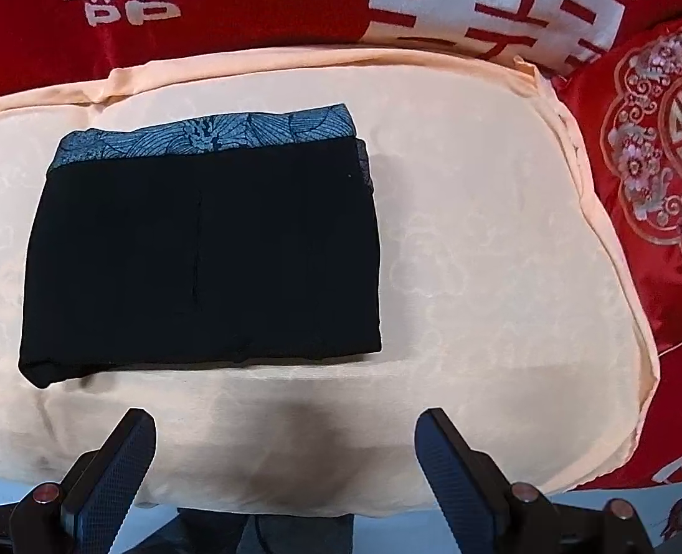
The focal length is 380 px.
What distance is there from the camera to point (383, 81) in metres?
0.41

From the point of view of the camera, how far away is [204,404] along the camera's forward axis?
29.2 cm

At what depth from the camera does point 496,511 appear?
66mm

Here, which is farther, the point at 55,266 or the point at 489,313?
the point at 489,313

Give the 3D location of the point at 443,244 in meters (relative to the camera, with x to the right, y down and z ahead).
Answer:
(0.096, -0.031, 0.349)

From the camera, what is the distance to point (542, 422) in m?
0.32

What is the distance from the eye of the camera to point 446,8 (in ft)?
1.13

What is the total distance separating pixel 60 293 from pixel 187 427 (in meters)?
0.15

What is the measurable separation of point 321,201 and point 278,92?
0.694 feet

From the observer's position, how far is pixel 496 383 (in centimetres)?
32.1

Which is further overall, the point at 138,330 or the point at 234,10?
the point at 234,10

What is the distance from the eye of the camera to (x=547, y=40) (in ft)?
1.25

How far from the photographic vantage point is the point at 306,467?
11.66 inches

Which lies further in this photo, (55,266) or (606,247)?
(606,247)

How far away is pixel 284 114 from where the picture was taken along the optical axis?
27.5 centimetres

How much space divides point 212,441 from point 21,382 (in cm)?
22.0

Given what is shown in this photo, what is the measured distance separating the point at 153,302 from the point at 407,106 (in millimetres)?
334

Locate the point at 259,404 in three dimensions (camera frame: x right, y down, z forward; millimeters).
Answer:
(-65, 104, 297)

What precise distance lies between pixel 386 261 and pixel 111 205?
23.2 centimetres

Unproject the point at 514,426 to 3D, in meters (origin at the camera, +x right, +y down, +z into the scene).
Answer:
(0.168, 0.134, 0.316)

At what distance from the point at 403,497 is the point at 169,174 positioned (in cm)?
33.8
